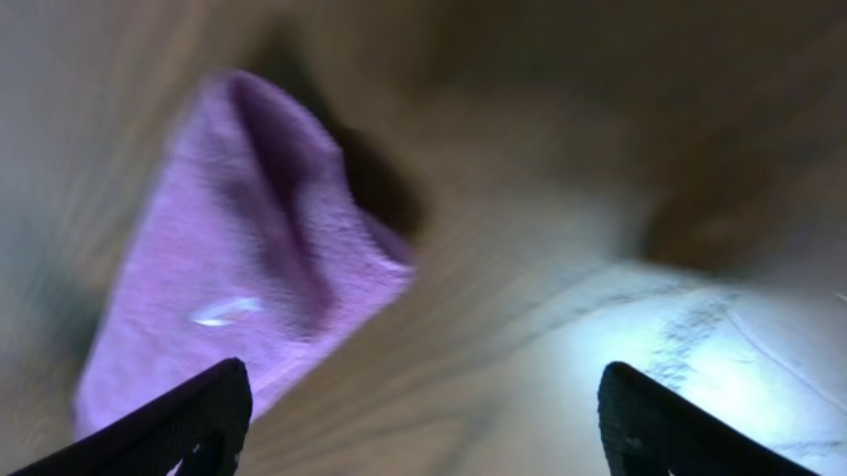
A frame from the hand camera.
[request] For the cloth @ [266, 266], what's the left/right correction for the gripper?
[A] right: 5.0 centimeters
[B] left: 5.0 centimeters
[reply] B
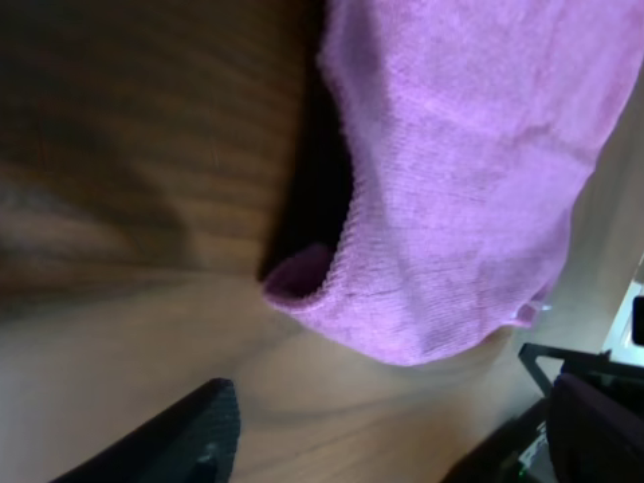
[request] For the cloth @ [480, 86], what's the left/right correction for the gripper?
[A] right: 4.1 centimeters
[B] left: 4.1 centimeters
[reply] A
